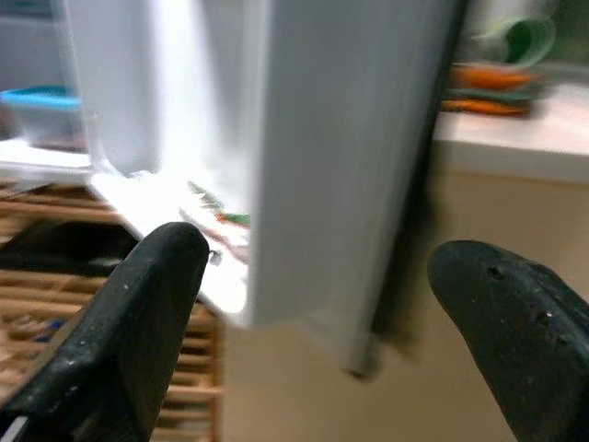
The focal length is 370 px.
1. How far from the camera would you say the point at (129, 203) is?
about 15.1 in
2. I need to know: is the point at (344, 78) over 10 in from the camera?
no
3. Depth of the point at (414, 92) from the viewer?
about 7.4 in
